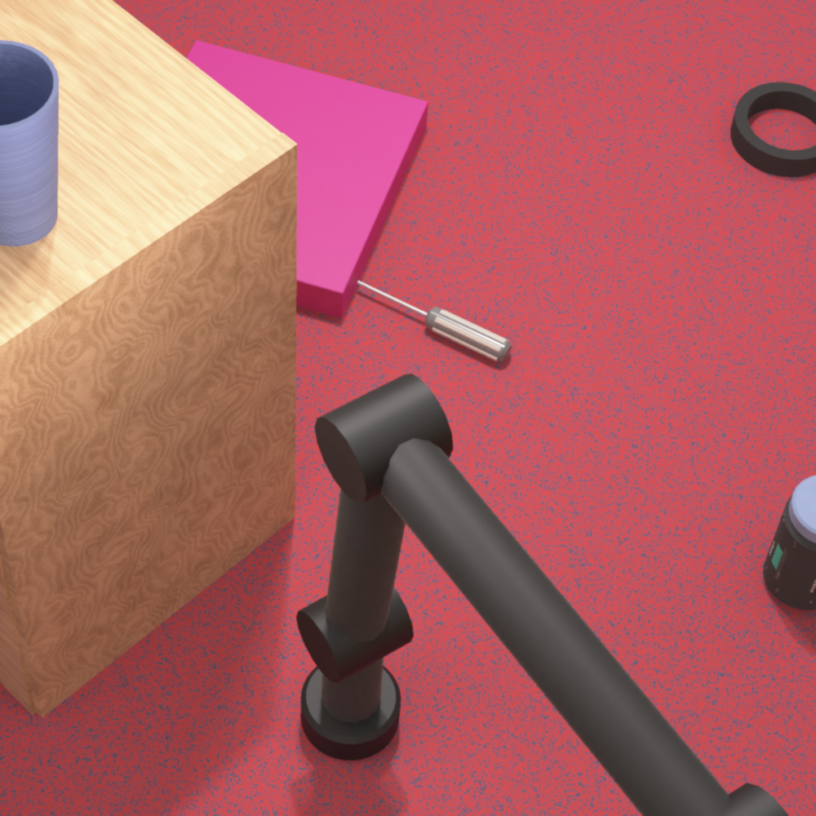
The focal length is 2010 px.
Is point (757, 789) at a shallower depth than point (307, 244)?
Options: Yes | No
Yes

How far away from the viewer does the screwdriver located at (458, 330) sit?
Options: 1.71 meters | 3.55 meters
1.71 meters

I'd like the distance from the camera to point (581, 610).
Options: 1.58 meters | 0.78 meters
1.58 meters

